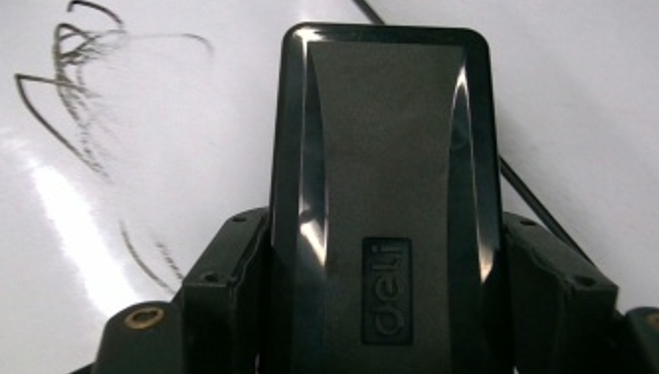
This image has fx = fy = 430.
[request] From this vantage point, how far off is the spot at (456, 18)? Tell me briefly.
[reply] Somewhere near 0.142 m.
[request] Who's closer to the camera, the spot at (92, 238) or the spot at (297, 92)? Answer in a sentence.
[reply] That would be the spot at (297, 92).
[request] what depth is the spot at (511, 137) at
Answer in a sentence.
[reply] It's about 0.128 m away.
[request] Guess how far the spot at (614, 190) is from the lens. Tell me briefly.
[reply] Approximately 0.123 m.
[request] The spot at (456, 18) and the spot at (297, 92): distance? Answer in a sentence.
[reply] The distance is about 0.080 m.
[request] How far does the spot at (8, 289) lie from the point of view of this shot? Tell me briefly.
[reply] 0.114 m, roughly.
